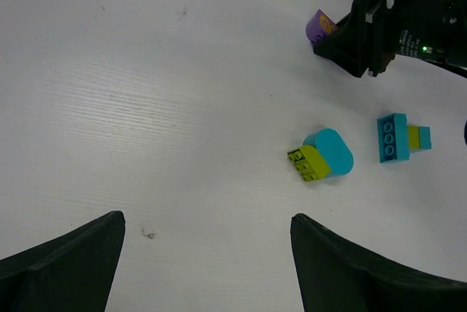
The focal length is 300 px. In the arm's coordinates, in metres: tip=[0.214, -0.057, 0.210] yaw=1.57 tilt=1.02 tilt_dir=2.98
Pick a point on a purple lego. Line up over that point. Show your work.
Purple lego: at (320, 26)
Spot straight below the gripper: (167, 218)
Offset right in the picture ≈ 0.181 m
Offset up in the picture ≈ 0.240 m
Picture right, in the arm's axes = (cos(yaw), sin(yaw)) = (cos(1.57), sin(1.57)) = (0.001, 1.000)
Picture up, in the arm's axes = (-sin(yaw), cos(yaw)) = (-1.000, 0.001)
Move = offset right * picture right + offset up * picture up = 0.181 * (0.001, 1.000) + 0.240 * (-1.000, 0.001) = (-0.240, 0.181) m
Goal = tip + move = (0.214, -0.057) + (-0.240, 0.181) = (-0.026, 0.124) m
Length of the move = sqrt((-0.240)^2 + 0.181^2) = 0.301 m
Lined up before the move (within 0.02 m)? 0.301 >= 0.02, so no
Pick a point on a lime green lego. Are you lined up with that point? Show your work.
Lime green lego: at (306, 158)
Spot straight below the gripper: (167, 218)
Offset right in the picture ≈ 0.159 m
Offset up in the picture ≈ 0.071 m
Picture right, in the arm's axes = (cos(yaw), sin(yaw)) = (cos(1.57), sin(1.57)) = (0.001, 1.000)
Picture up, in the arm's axes = (-sin(yaw), cos(yaw)) = (-1.000, 0.001)
Move = offset right * picture right + offset up * picture up = 0.159 * (0.001, 1.000) + 0.071 * (-1.000, 0.001) = (-0.071, 0.159) m
Goal = tip + move = (0.214, -0.057) + (-0.071, 0.159) = (0.143, 0.102) m
Length of the move = sqrt((-0.071)^2 + 0.159^2) = 0.174 m
Lined up (within 0.02 m)? 0.174 >= 0.02, so no
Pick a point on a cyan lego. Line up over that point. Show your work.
Cyan lego: at (326, 141)
Spot straight below the gripper: (167, 218)
Offset right in the picture ≈ 0.186 m
Offset up in the picture ≈ 0.094 m
Picture right, in the arm's axes = (cos(yaw), sin(yaw)) = (cos(1.57), sin(1.57)) = (0.001, 1.000)
Picture up, in the arm's axes = (-sin(yaw), cos(yaw)) = (-1.000, 0.001)
Move = offset right * picture right + offset up * picture up = 0.186 * (0.001, 1.000) + 0.094 * (-1.000, 0.001) = (-0.094, 0.186) m
Goal = tip + move = (0.214, -0.057) + (-0.094, 0.186) = (0.120, 0.129) m
Length of the move = sqrt((-0.094)^2 + 0.186^2) = 0.208 m
Lined up before the move (within 0.02 m)? 0.208 >= 0.02, so no
